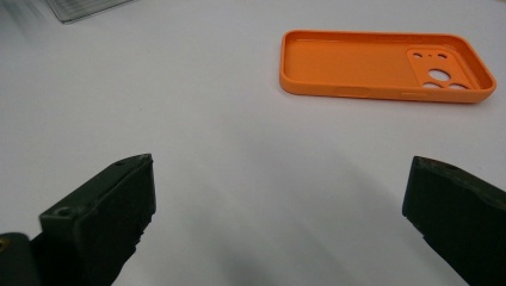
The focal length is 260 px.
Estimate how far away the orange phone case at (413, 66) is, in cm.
19.2
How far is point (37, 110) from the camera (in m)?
0.194
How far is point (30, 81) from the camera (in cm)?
21.4
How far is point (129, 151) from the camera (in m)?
0.168
